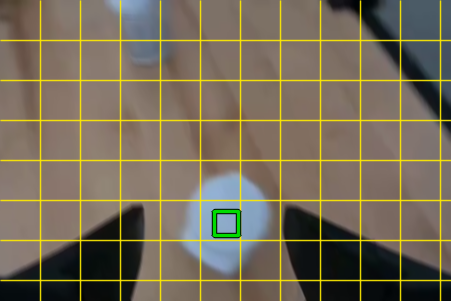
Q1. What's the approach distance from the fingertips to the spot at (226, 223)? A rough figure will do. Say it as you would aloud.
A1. three centimetres

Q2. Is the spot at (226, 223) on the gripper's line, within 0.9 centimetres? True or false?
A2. false

